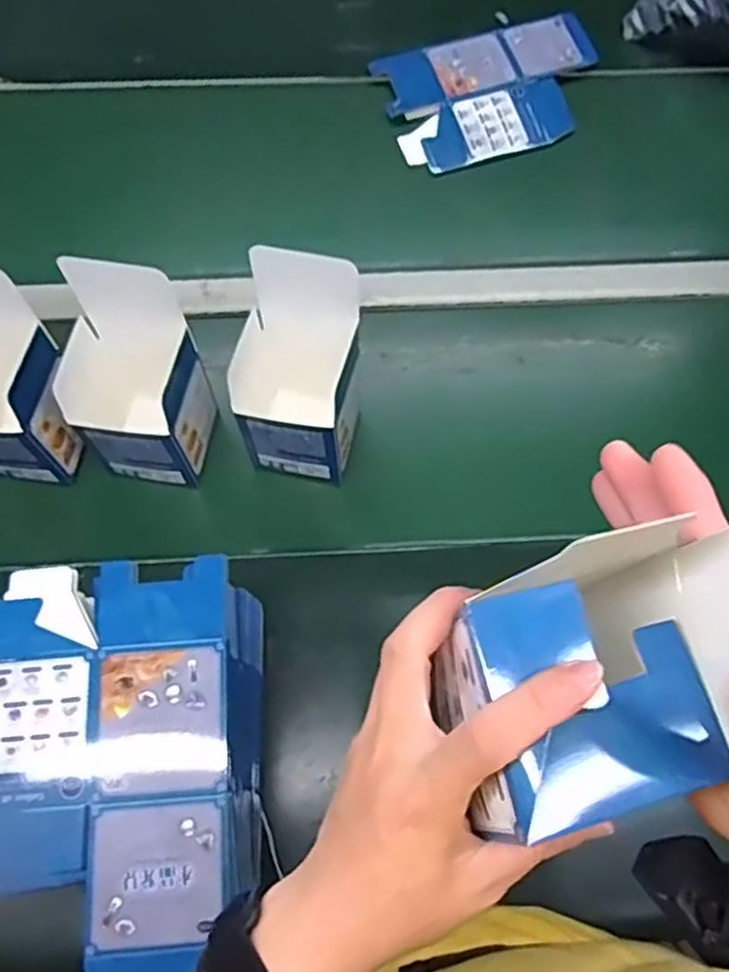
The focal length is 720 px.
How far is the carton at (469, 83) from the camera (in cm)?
77.9
